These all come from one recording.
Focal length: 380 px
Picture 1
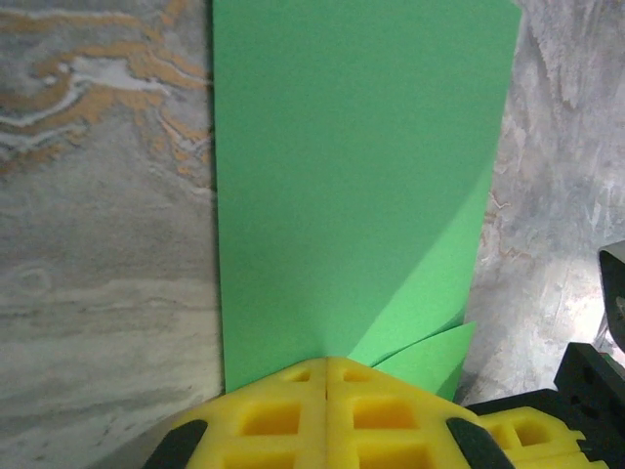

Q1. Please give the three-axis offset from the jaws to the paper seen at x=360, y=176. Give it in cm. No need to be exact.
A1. 1 right, 5 up, 2 forward

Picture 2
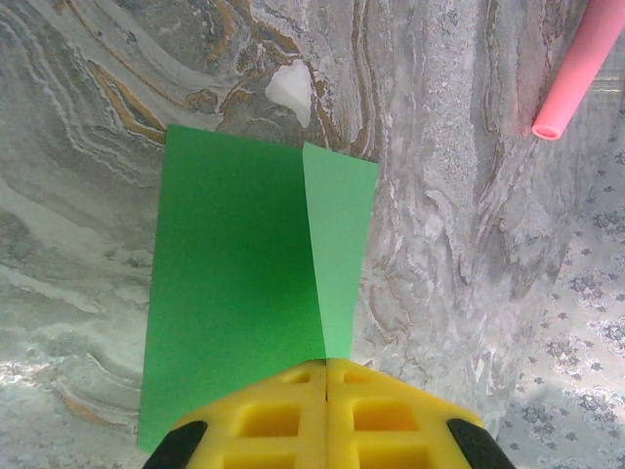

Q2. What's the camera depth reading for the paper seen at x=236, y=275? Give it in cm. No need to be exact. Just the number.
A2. 11

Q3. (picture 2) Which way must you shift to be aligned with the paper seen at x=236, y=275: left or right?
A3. left

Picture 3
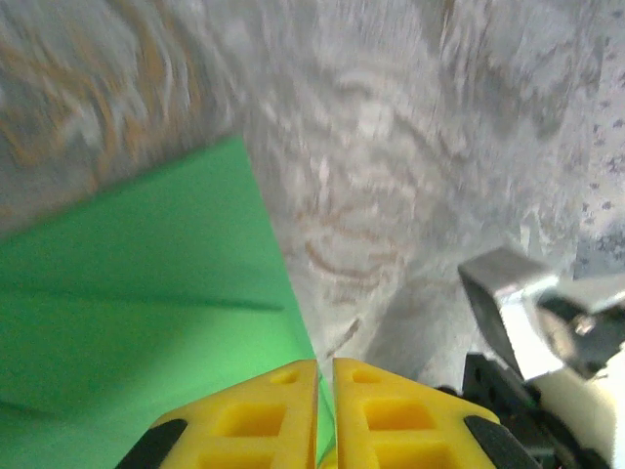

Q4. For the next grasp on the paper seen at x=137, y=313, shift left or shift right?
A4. left

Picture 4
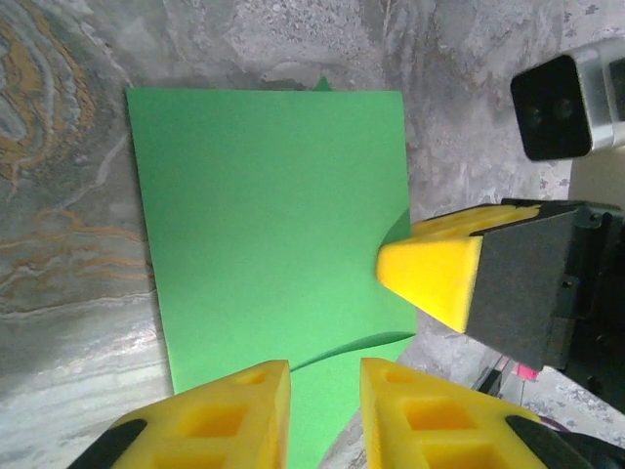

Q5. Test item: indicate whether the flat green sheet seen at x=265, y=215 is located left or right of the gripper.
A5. left

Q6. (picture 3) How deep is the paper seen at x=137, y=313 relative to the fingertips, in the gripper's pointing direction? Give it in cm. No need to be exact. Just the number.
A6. 1

